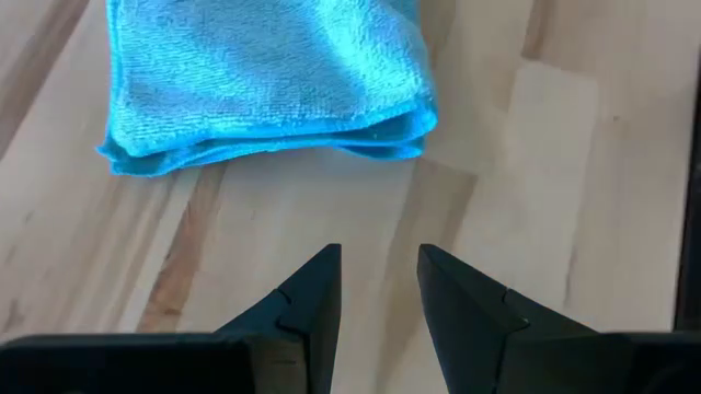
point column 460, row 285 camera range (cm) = 7.7
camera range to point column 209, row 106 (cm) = 13.5
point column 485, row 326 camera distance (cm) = 6.5
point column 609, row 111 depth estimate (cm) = 18.2
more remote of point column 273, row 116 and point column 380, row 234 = point column 380, row 234
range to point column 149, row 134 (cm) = 13.3
